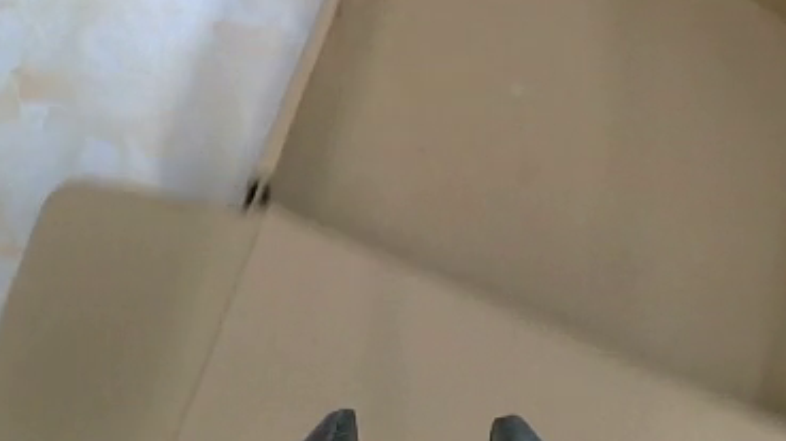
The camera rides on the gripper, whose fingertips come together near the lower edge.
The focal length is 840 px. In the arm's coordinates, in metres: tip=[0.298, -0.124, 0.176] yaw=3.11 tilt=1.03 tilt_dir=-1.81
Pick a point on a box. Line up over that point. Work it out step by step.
Box: at (623, 103)
Going straight down, the gripper lands at: (296, 436)
Error right in the image ≈ 0.133 m
Error up in the image ≈ 0.137 m
Image right, in the arm's axes = (cos(yaw), sin(yaw)) = (cos(3.11), sin(3.11)) = (-1.000, 0.032)
Image up, in the arm's axes = (-sin(yaw), cos(yaw)) = (-0.032, -1.000)
Move = error right × image right + error up × image up = 0.133 × (-1.000, 0.032) + 0.137 × (-0.032, -1.000) = (-0.137, -0.133) m
Target = tip + move = (0.298, -0.124) + (-0.137, -0.133) = (0.161, -0.257) m
Distance to move = √((-0.137)² + (-0.133)²) = 0.191 m
Lined up before the move (within 0.02 m)? 0.191 ≥ 0.02, so no
